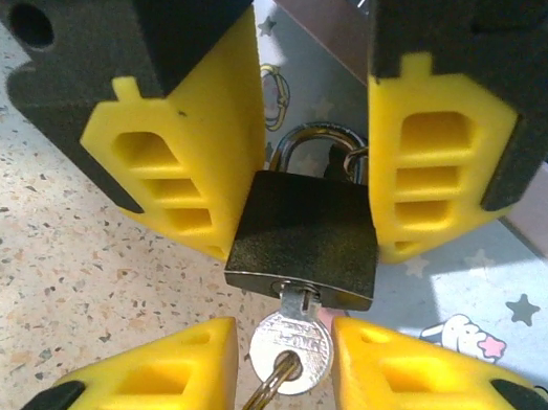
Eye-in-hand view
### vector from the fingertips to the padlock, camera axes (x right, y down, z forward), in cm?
(0.5, -2.5, -0.2)

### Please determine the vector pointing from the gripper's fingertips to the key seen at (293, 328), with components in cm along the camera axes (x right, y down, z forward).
(0.2, -0.5, -0.8)

